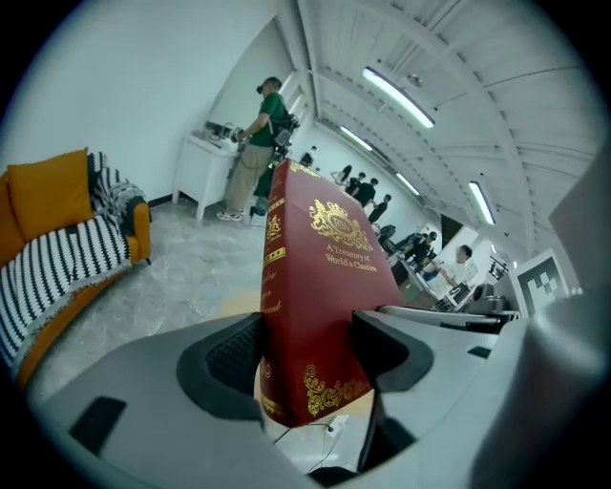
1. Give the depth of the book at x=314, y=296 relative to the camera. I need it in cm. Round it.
9 centimetres.
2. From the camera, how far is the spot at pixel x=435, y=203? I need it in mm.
4208 millimetres.
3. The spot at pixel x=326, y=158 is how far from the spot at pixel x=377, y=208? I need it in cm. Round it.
251 centimetres.
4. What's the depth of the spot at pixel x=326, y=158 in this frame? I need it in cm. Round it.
459 centimetres.
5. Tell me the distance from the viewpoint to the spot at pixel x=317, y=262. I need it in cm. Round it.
10 centimetres.
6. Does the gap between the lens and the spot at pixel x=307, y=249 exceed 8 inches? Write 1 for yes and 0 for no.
0
